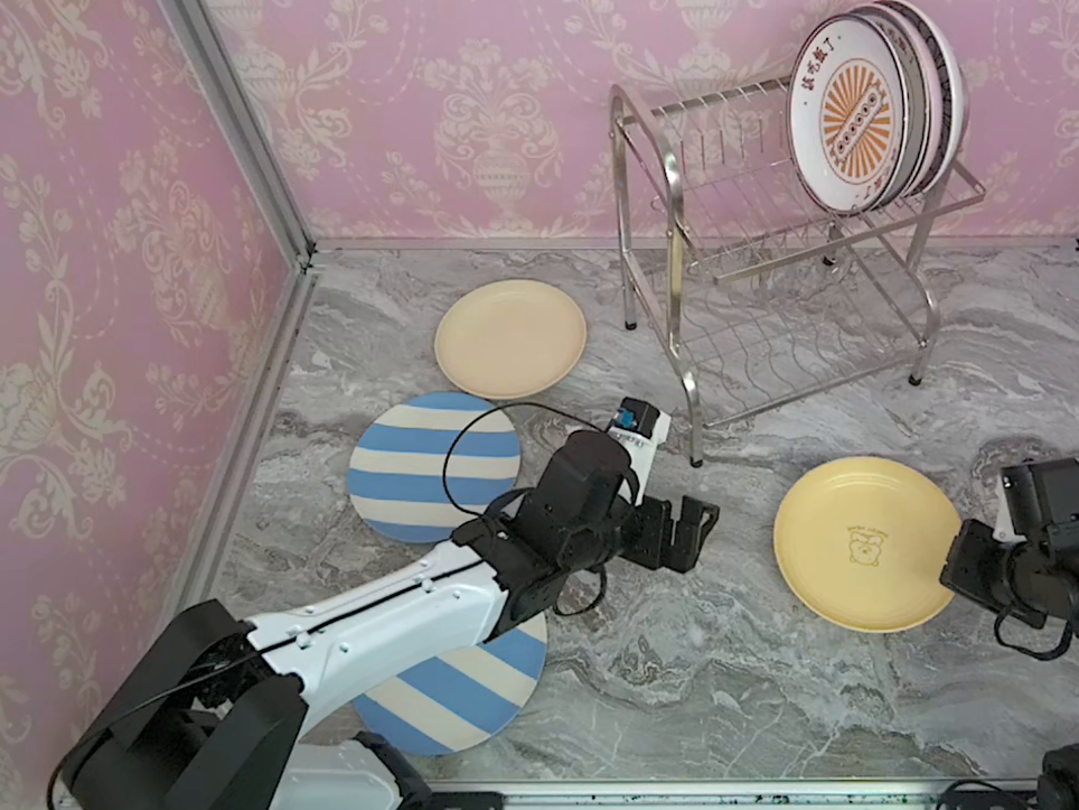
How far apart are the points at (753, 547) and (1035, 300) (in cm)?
56.6
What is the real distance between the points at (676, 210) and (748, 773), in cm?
53.9
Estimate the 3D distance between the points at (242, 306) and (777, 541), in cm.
78.0
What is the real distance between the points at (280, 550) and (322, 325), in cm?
33.0
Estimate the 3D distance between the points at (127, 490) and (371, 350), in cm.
33.3
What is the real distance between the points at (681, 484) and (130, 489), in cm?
59.4
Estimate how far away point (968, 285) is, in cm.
119.7
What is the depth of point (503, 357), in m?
1.08
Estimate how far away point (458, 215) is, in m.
1.24
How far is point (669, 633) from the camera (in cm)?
87.8
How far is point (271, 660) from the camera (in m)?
0.46
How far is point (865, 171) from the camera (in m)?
0.85
